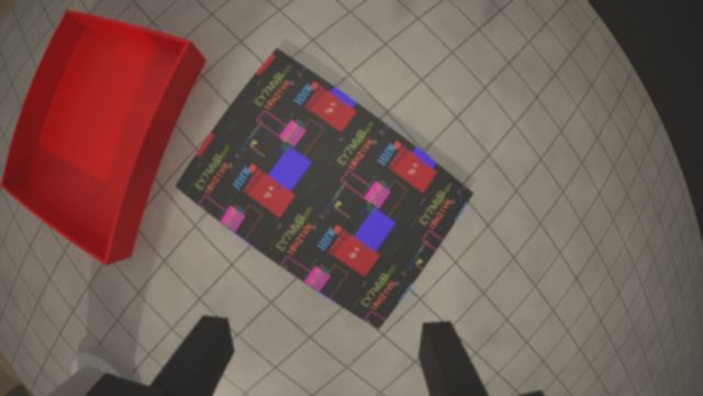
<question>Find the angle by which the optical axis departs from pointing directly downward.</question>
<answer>6°</answer>
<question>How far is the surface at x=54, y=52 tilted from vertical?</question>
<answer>1°</answer>
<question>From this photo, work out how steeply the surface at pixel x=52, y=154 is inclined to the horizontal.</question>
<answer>0°</answer>
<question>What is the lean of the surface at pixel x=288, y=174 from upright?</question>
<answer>90°</answer>
